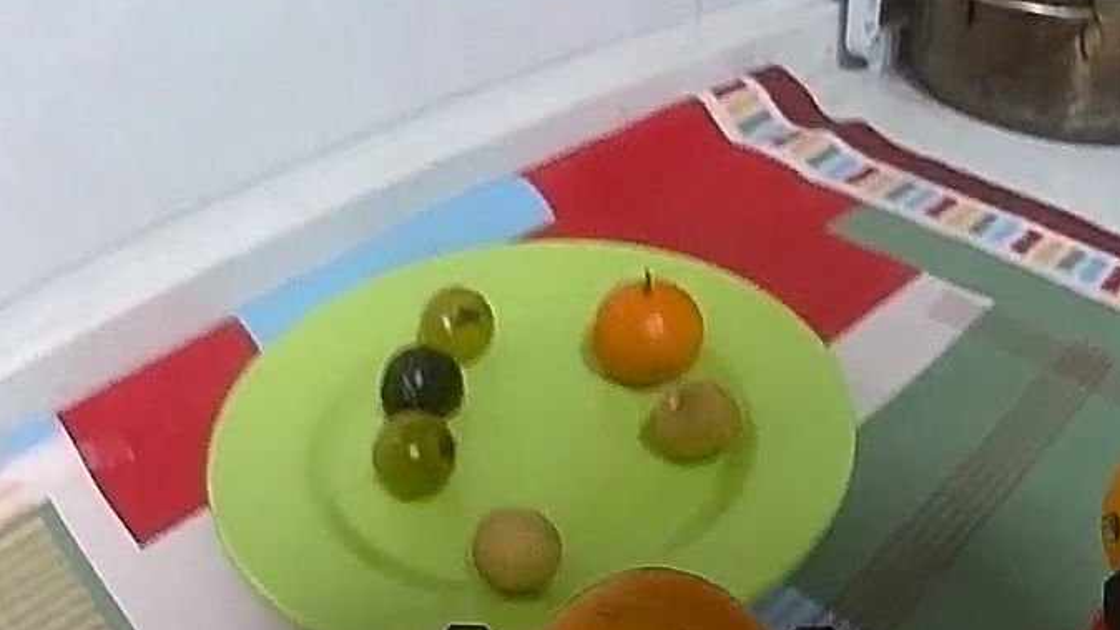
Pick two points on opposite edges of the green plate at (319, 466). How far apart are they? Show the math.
True span ≈ 22.2 cm
Edges: (211, 516), (842, 371)
Apparent span = √((842 − 211)² + (516 − 371)²) = 647 px
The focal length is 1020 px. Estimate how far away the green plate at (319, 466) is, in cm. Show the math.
Depth = focal length × true span ÷ apparent span = 1020 × 22.2 ÷ 647 = 35.0 cm
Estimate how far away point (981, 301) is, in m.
0.432
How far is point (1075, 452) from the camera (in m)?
0.352
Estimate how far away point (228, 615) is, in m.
0.301
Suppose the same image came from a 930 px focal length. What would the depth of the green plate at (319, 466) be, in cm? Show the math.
Depth = focal length × true span ÷ apparent span = 930 × 22.2 ÷ 647 = 31.9 cm
